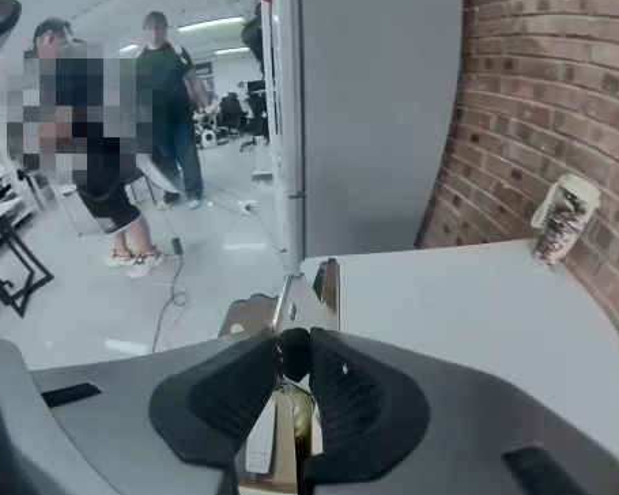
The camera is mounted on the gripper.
Tell me the distance from the viewpoint to the spot at <173, 284>.
[A] 47.2 inches
[B] 138.1 inches
[C] 80.7 inches
A
Do you think the spot at <248, 282> or the spot at <406, 78> is closer to the camera?
[A] the spot at <406, 78>
[B] the spot at <248, 282>
A
What's the camera depth reading for the spot at <351, 105>?
[A] 18.4 inches
[B] 36.0 inches
A
More than 60 inches between the camera and the spot at <234, 158>?
[A] No
[B] Yes
B
How far back from the lens is the spot at <448, 269>?
[A] 11.9 inches
[B] 4.1 inches
[C] 5.9 inches
[D] 8.4 inches
A
Could you estimate how far the spot at <121, 278> is from the camera?
[A] 276.5 inches
[B] 152.9 inches
[C] 46.8 inches
[D] 84.6 inches
C
In the actual world, the spot at <448, 269> is how far from the spot at <121, 278>?
[A] 72.9 inches
[B] 35.0 inches
[C] 316.6 inches
[D] 151.9 inches
A
